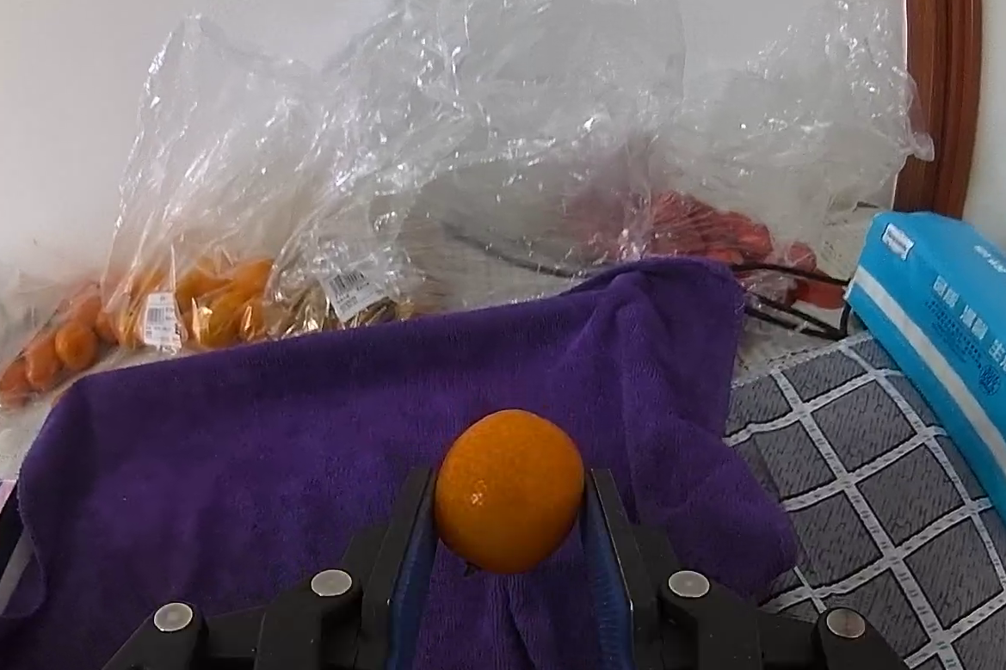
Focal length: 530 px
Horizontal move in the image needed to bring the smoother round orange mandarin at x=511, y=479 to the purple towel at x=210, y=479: left.
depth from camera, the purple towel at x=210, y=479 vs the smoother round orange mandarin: farther
